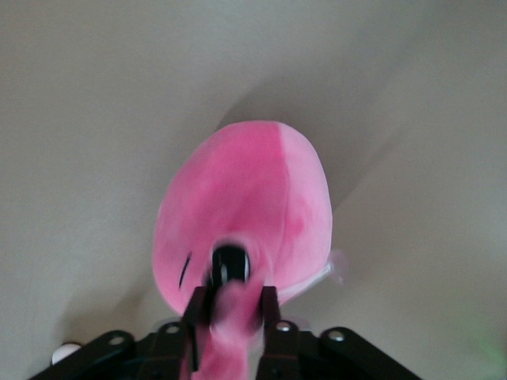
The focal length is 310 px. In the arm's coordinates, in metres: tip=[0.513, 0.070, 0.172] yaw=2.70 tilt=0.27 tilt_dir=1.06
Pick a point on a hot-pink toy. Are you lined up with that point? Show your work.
Hot-pink toy: at (245, 219)
Spot straight below the gripper: (235, 302)
Error right in the image ≈ 0.004 m
Error up in the image ≈ 0.022 m
Image right, in the arm's axes = (cos(yaw), sin(yaw)) = (cos(2.70), sin(2.70)) = (-0.904, 0.427)
Image up, in the arm's axes = (-sin(yaw), cos(yaw)) = (-0.427, -0.904)
Move = error right × image right + error up × image up = 0.004 × (-0.904, 0.427) + 0.022 × (-0.427, -0.904) = (-0.013, -0.018) m
Goal = tip + move = (0.513, 0.070) + (-0.013, -0.018) = (0.500, 0.052) m
Length of the move = √((-0.013)² + (-0.018)²) = 0.022 m
Lined up (within 0.02 m)? 0.022 ≥ 0.02, so no
